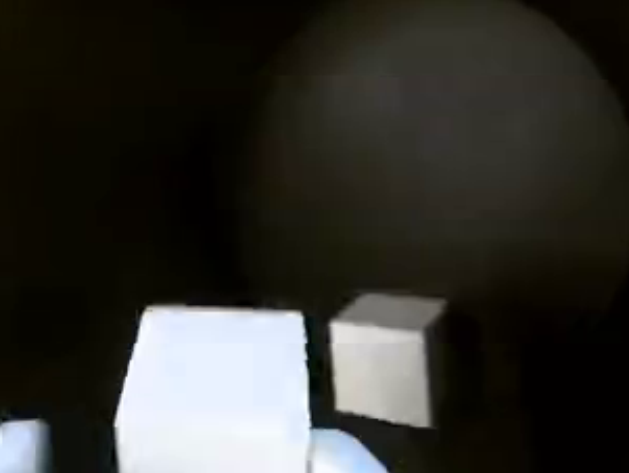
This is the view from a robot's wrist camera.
> So how far away from us is the point at column 262, row 151 in this picture? Roughly is fine. Answer in a sentence.
The camera depth at the point at column 262, row 151 is 227 mm.
> Estimate the distance between the camera and the point at column 327, row 275. Roughly is fine. Answer in a sentence.
Relative to the camera, the point at column 327, row 275 sits at a depth of 226 mm.
> How distant is the point at column 431, row 30 from the point at column 289, row 128? Roughly is fine. Answer in a sentence.
In the real scene, the point at column 289, row 128 and the point at column 431, row 30 are separated by 36 mm, point to point.
> Need depth of the point at column 431, row 30 from the camera. Roughly is fine. Answer in a sentence.
The point at column 431, row 30 appears at a camera distance of 206 mm.
> Estimate the camera's range to the point at column 306, row 243. Roughly is fine. Answer in a sentence.
The camera sees the point at column 306, row 243 at a depth of 227 mm.
> How far back from the lens is the point at column 416, row 250? Roughly is fine. Answer in a sentence.
From where the picture was taken, the point at column 416, row 250 is about 217 mm away.
> Please report the distance between the lens and the point at column 331, row 49. Roughly is fine. Answer in a sentence.
From where the picture was taken, the point at column 331, row 49 is about 215 mm away.
